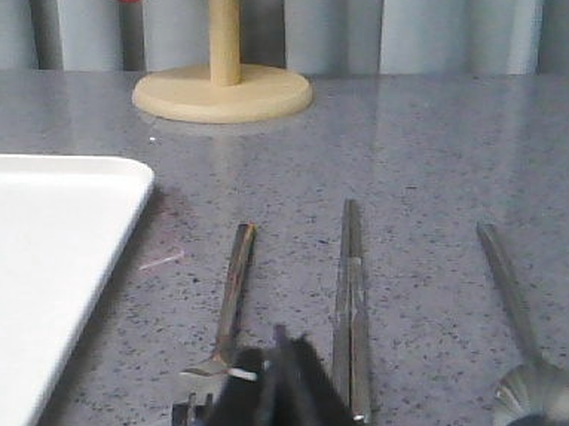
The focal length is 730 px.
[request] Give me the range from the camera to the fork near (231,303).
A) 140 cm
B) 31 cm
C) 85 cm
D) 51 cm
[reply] B)
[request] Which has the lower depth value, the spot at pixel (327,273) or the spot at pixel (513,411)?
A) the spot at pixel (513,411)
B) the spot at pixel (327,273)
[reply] A)
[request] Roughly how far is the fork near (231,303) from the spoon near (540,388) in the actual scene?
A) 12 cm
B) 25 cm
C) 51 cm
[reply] A)
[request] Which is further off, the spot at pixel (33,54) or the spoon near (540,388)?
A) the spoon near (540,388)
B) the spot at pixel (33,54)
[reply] B)
